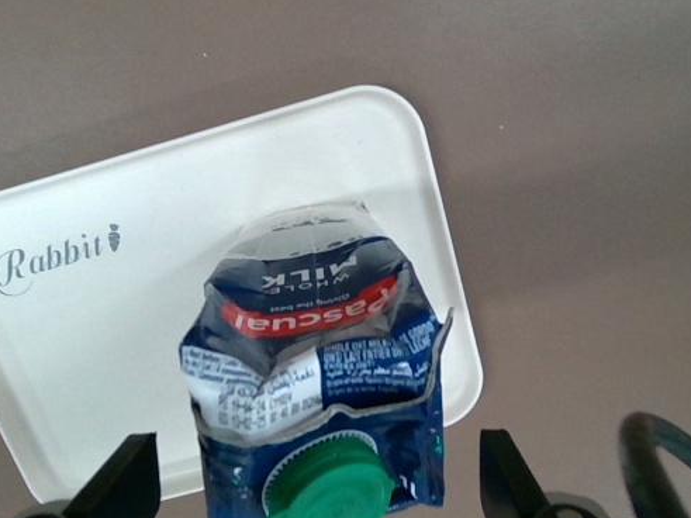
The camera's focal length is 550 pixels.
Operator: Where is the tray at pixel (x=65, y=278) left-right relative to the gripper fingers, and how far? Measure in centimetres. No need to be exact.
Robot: 16cm to the left.
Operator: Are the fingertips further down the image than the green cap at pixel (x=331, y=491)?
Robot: No.
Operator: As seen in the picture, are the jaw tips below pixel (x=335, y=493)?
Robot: No.
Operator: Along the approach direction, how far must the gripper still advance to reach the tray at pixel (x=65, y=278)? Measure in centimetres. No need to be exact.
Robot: 16cm.
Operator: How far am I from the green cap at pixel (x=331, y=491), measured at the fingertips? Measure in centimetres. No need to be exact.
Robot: 4cm.
